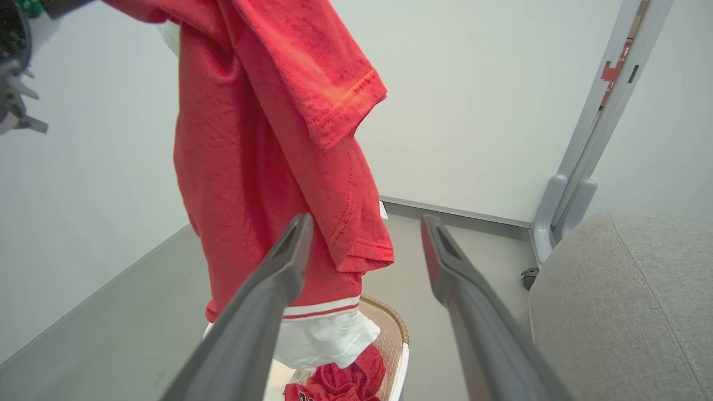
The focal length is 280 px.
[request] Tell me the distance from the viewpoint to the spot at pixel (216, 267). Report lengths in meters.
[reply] about 0.191 meters
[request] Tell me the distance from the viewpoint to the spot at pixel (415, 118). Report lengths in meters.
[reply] about 0.732 meters
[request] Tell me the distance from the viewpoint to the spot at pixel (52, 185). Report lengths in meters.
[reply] about 0.476 meters
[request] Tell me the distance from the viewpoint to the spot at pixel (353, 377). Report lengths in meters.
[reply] about 0.449 meters
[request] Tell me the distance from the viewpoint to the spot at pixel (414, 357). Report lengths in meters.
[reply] about 0.537 meters
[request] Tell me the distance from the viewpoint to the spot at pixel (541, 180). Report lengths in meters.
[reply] about 0.699 meters
